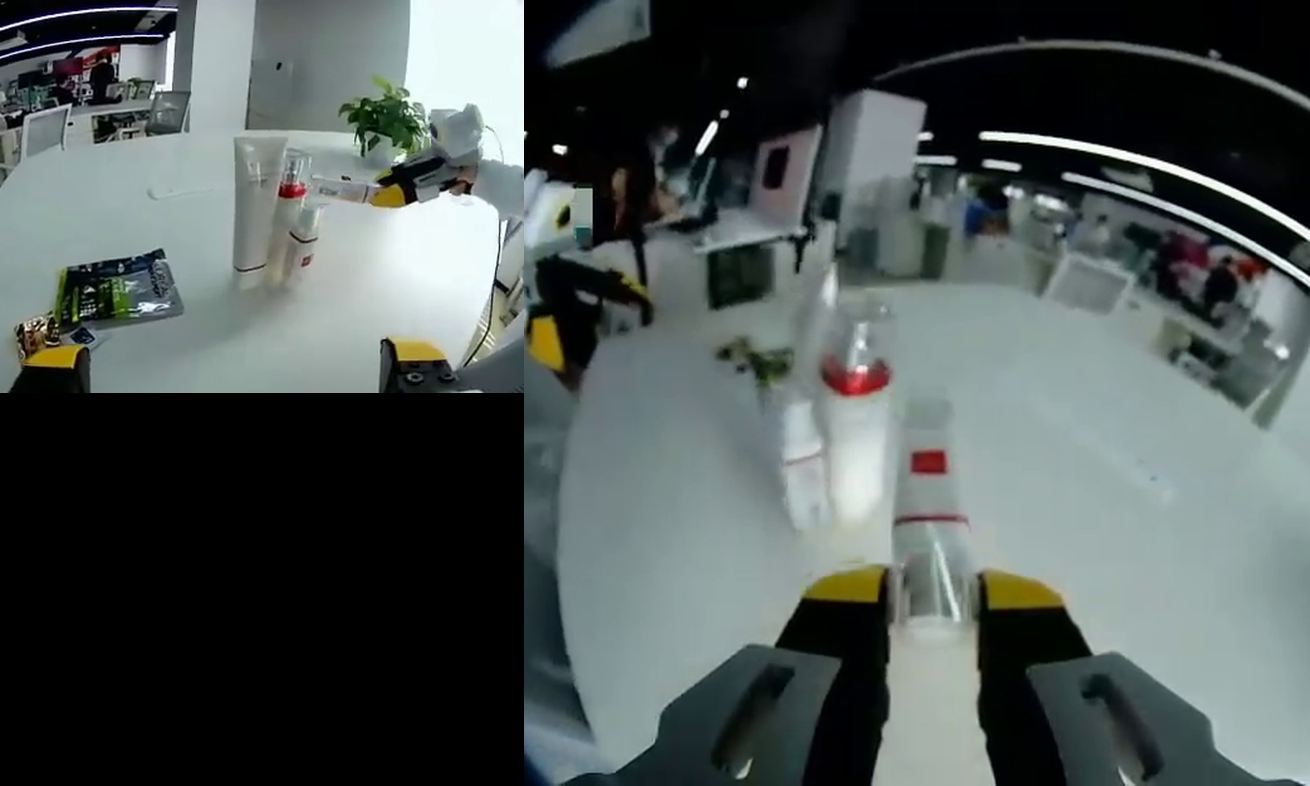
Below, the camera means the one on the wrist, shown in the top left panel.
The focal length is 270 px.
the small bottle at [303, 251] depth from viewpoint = 0.296 metres
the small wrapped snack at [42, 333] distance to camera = 0.181 metres
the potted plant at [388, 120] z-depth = 0.901 metres
